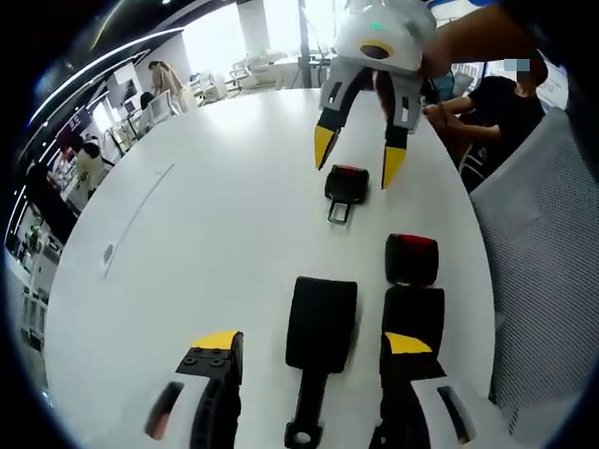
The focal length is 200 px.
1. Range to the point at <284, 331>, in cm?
Roughly 15 cm.
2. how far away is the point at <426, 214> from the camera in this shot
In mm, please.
Roughly 208 mm.
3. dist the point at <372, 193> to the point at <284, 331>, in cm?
Roughly 18 cm.
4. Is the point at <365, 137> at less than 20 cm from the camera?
No.
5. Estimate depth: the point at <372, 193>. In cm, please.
Roughly 23 cm.
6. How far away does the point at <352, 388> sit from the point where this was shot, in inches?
Roughly 5 in.
